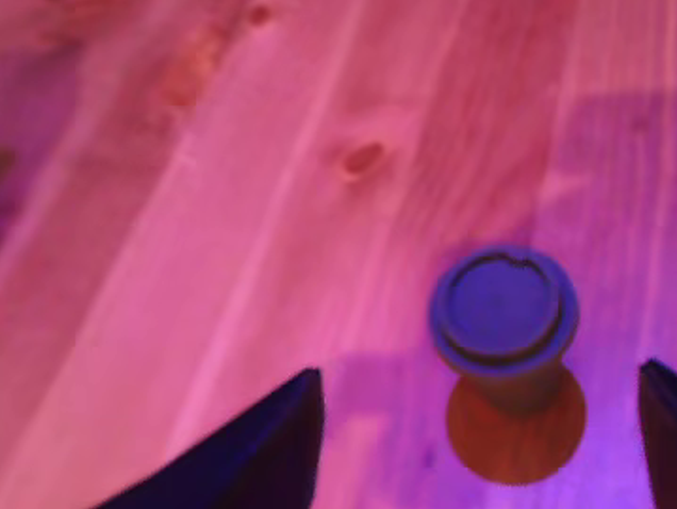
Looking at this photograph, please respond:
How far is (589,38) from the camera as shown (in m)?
0.301

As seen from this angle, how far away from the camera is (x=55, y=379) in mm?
278

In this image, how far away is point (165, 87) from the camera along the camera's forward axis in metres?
0.348

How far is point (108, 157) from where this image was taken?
332 mm

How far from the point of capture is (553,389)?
22.0 centimetres

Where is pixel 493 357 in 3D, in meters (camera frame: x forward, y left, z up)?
(0.194, -0.035, -0.024)

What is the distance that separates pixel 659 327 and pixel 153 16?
0.846 feet

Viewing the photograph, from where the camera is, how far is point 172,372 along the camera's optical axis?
267 mm

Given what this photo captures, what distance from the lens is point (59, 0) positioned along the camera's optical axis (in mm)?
405

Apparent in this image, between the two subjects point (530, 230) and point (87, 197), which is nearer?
point (530, 230)

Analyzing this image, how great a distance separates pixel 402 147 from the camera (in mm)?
295

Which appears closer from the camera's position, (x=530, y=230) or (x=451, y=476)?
(x=451, y=476)

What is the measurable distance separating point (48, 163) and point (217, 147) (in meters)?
0.068

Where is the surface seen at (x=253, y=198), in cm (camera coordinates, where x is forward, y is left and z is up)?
(30.0, 2.9, 1.9)

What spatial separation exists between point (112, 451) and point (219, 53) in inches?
6.63

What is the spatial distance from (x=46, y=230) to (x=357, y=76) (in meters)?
0.124

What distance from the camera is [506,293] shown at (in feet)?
0.662

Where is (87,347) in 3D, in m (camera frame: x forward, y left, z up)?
(0.282, 0.078, -0.029)

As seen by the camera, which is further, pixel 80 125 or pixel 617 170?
pixel 80 125

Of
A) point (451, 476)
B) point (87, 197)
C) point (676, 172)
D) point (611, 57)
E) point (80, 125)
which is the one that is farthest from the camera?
point (80, 125)

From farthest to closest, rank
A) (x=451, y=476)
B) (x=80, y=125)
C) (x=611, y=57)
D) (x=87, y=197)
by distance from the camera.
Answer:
(x=80, y=125) > (x=87, y=197) > (x=611, y=57) > (x=451, y=476)

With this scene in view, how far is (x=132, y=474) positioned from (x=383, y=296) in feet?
0.281
